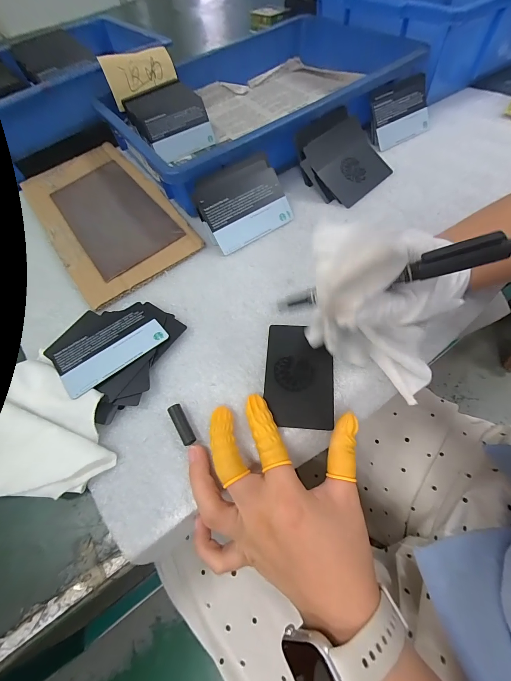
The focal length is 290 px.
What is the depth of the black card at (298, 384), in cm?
23.5
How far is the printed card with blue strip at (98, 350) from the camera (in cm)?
24.6
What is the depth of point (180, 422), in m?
0.21
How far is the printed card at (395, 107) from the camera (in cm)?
36.9
